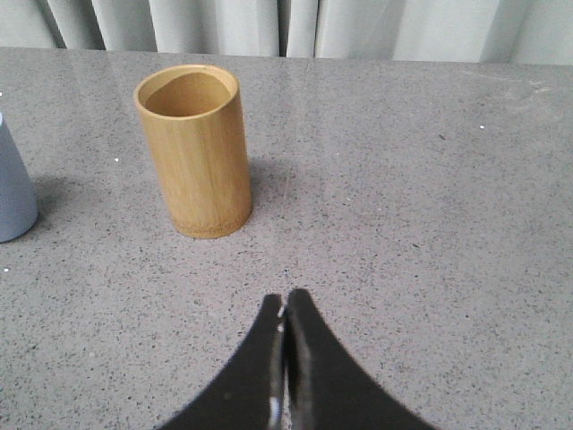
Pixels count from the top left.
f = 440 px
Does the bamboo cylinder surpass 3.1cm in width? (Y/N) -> Y
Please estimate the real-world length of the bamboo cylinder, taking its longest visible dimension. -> 14.4cm
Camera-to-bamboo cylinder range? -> 37.6cm
